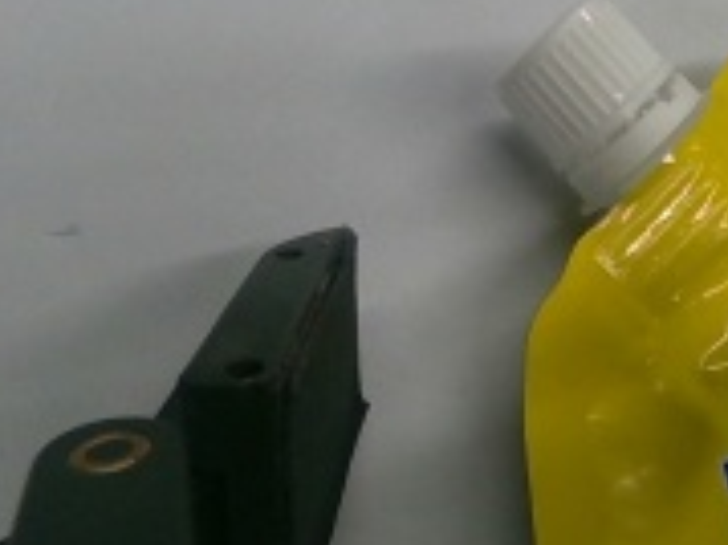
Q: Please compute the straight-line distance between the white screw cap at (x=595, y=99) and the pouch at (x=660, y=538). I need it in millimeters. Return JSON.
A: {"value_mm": 56}
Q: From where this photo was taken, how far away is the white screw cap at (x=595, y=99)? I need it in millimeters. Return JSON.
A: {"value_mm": 113}
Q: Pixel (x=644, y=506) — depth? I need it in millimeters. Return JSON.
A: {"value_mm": 99}
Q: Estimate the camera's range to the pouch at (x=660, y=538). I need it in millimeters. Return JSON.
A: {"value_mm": 97}
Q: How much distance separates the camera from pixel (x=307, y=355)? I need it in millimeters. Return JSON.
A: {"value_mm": 75}
